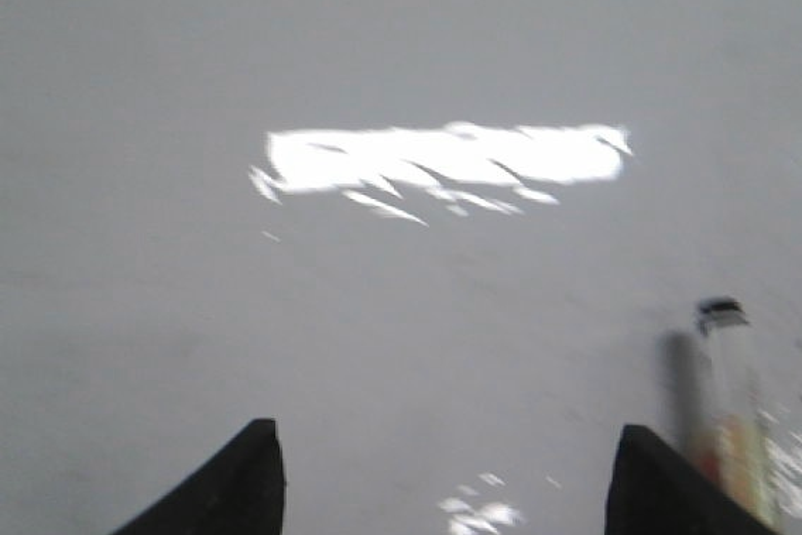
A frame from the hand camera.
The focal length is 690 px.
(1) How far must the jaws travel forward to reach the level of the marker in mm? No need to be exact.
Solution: approx. 95 mm
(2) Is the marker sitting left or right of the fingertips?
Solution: right
